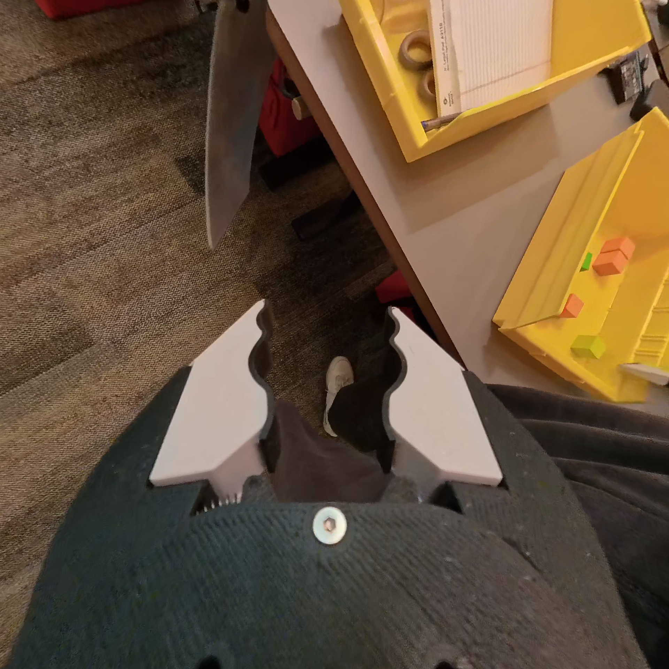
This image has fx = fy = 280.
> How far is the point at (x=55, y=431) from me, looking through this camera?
Around 84.4 cm.
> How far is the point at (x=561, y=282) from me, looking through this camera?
Around 31.9 cm.
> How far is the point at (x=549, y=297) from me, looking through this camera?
Around 32.5 cm.
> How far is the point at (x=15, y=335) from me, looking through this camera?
Around 81.5 cm.
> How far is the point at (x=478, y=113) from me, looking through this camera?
Around 26.4 cm.
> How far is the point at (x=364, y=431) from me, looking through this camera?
Around 62.7 cm.
